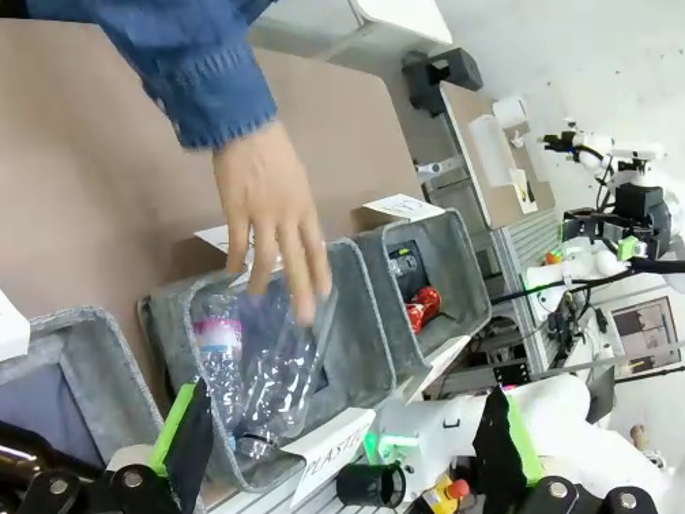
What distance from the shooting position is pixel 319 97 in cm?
85.1

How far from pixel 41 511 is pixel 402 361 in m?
0.66

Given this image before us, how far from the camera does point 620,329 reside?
7.981 feet

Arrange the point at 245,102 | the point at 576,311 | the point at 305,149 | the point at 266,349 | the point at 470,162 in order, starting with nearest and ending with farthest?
the point at 245,102, the point at 266,349, the point at 305,149, the point at 470,162, the point at 576,311

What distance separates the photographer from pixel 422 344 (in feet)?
2.76

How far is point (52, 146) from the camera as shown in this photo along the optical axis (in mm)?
457

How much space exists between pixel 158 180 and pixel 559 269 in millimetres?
1707

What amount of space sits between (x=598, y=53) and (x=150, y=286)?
10.863ft

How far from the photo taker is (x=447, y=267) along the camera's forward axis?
0.94 m

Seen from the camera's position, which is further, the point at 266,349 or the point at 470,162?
the point at 470,162

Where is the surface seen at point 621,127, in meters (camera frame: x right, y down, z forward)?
(1.855, -0.868, 2.844)

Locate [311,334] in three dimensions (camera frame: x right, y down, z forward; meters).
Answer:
(-0.043, 0.107, 0.677)

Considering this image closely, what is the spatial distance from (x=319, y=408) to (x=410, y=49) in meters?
3.09

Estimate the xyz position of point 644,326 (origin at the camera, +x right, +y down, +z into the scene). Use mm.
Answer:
(1653, 356, 2326)

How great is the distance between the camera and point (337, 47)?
153.6 centimetres

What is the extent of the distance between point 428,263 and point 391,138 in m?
0.27

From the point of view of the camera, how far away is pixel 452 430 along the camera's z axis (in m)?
0.85

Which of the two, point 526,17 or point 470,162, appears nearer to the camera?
point 470,162

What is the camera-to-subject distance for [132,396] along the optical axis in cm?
39.3

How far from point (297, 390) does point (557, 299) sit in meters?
1.51

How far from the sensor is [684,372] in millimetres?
2689

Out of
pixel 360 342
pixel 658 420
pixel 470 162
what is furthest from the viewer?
pixel 658 420

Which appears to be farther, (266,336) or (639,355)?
(639,355)
